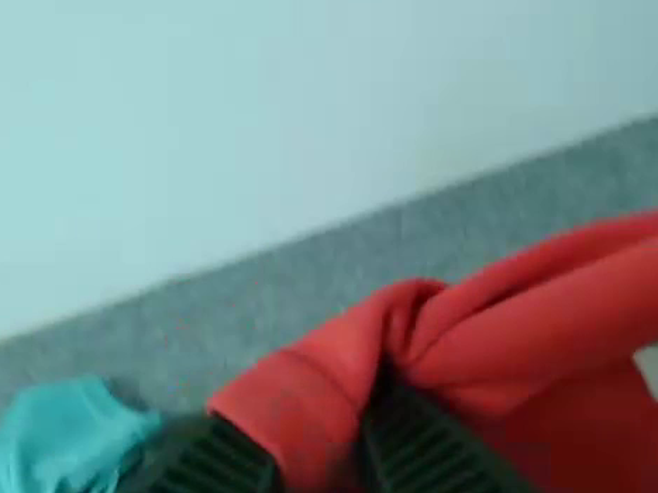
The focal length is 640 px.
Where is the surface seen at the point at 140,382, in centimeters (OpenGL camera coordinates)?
(-13.8, -10.0, -47.6)

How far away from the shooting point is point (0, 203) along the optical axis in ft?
1.69

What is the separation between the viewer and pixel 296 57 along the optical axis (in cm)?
47.0

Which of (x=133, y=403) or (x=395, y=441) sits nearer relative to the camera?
(x=395, y=441)

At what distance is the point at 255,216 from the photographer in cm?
57.5

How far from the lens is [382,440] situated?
0.11 metres

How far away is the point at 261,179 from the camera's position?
0.55 m

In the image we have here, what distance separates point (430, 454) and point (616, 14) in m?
0.49

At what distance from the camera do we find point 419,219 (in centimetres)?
49.0

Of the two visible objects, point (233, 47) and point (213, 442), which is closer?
point (213, 442)

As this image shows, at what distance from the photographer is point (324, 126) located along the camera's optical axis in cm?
52.1

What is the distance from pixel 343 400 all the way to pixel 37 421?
0.38 m

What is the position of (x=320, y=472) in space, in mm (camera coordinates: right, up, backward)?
(-1, -39, -109)

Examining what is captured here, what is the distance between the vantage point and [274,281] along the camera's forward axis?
50.8 cm

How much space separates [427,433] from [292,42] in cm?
40.0

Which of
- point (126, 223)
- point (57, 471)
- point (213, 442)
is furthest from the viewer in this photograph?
point (126, 223)

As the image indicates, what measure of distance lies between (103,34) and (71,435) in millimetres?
258
